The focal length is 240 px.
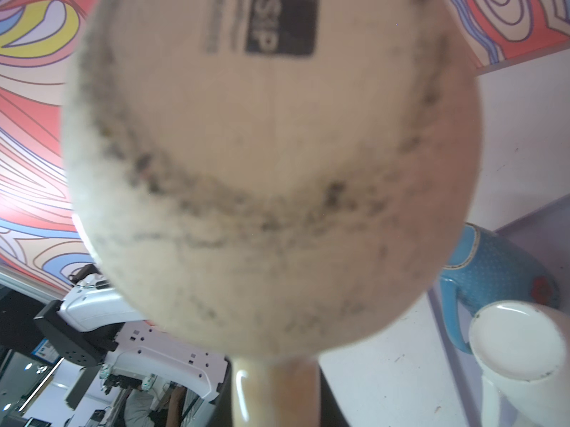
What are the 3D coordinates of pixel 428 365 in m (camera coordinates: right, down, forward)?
(0.180, 0.179, 0.311)

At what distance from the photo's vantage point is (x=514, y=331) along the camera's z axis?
180 millimetres

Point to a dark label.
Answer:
(279, 29)

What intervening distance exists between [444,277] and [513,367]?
86 mm

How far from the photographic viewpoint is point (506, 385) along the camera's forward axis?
0.568 feet

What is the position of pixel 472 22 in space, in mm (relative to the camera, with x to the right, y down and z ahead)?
(354, -339, 472)

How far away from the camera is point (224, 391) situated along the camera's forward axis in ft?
0.21

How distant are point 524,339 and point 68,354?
1.698 feet

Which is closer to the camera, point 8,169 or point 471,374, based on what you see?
point 471,374

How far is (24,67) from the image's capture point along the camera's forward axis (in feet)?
1.71

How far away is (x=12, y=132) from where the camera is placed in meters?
0.55

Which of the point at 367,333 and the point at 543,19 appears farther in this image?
the point at 543,19

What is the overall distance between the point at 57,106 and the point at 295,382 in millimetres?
798

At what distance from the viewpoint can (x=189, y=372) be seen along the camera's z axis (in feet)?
1.29

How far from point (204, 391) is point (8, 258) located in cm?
67.2

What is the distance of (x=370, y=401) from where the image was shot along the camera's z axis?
13.70 inches

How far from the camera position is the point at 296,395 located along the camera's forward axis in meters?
0.06

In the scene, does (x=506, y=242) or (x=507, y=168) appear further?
(x=507, y=168)
